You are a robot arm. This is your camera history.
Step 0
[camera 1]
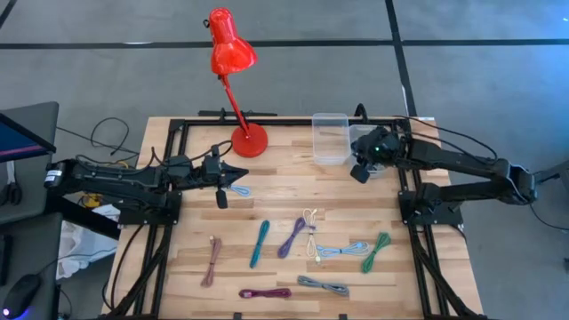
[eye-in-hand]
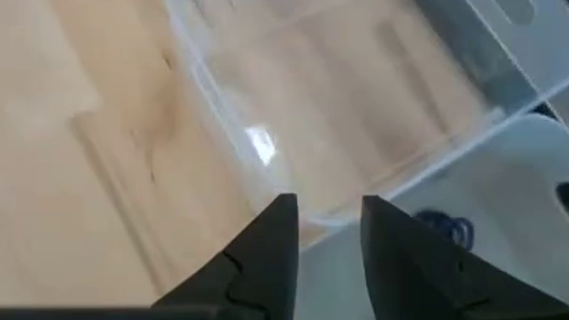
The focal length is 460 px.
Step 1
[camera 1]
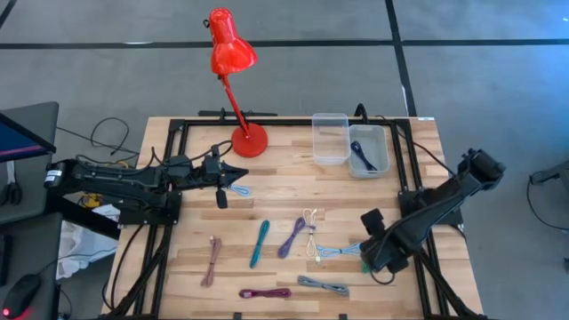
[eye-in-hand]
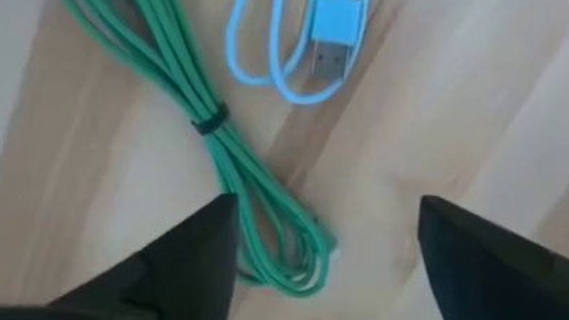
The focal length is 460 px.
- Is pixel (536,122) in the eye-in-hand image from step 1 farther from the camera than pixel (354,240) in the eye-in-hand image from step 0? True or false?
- false
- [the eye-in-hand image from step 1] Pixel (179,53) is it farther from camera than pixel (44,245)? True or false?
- false
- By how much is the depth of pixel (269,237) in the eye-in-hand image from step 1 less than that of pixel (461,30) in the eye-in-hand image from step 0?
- 10.8 cm
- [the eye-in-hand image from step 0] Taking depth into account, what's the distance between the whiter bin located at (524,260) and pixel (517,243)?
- 1.1 cm
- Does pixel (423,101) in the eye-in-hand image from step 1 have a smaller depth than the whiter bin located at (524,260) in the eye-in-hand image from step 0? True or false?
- true
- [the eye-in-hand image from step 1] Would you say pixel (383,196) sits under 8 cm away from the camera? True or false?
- false
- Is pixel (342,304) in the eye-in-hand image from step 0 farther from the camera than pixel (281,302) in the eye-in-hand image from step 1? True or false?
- true
